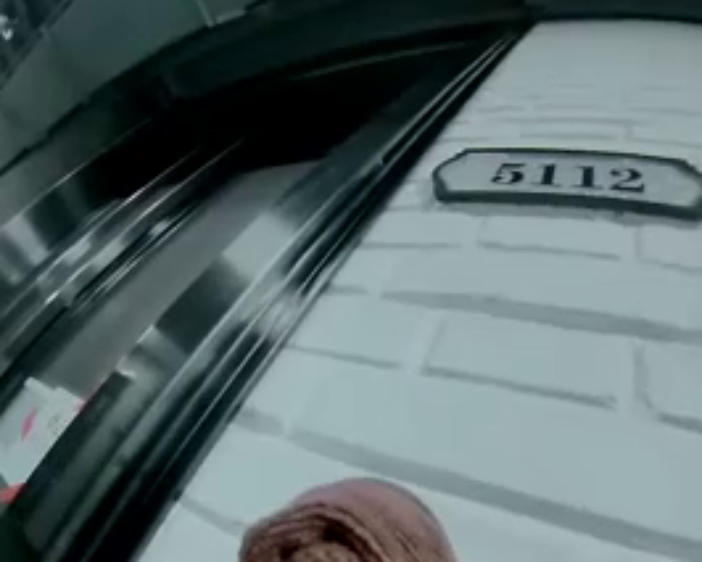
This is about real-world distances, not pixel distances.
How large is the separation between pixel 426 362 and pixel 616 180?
10.67 inches

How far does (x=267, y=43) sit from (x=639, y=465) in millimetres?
2448

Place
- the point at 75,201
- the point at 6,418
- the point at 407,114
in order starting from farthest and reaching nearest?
the point at 75,201 → the point at 6,418 → the point at 407,114

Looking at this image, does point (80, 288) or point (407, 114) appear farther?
point (80, 288)

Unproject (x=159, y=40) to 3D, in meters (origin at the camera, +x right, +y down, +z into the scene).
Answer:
(-0.991, -1.322, 1.952)

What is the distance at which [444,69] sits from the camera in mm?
748

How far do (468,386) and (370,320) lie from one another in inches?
3.69

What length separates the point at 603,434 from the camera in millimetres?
172

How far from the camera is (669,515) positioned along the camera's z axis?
0.130 m

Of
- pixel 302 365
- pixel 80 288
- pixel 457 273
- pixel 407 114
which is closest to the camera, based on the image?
pixel 302 365

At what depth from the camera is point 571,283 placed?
26.4 cm

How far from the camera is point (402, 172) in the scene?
46.2cm

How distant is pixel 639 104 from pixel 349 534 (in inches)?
27.80

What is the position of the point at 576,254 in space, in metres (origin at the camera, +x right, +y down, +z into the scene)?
(0.171, -0.026, 0.286)

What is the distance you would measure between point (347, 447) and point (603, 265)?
224 mm

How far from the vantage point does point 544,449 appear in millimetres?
175

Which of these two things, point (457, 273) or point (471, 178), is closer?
point (457, 273)

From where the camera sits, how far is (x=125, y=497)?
189mm

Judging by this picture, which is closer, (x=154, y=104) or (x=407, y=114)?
(x=407, y=114)

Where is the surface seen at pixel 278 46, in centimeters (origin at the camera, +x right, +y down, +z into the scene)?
(-37.8, -127.6, 207.7)

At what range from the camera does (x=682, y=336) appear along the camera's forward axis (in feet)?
0.664

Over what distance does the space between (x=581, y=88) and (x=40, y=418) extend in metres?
1.176

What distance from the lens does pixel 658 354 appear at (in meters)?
0.198
